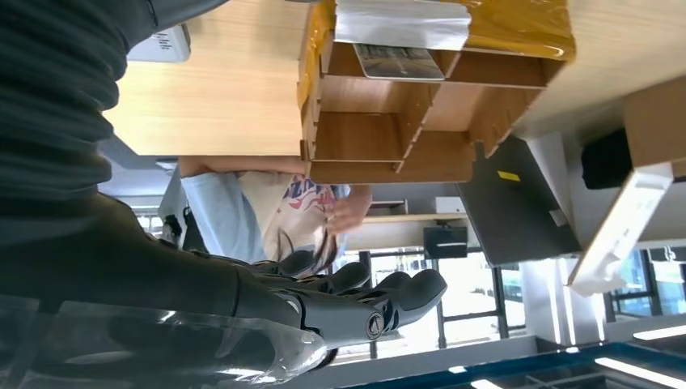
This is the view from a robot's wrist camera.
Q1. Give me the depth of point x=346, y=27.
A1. 22 cm

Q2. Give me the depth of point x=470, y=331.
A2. 515 cm

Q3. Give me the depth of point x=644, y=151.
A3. 49 cm

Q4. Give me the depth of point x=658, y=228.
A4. 70 cm

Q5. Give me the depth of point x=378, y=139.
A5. 35 cm

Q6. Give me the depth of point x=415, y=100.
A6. 32 cm

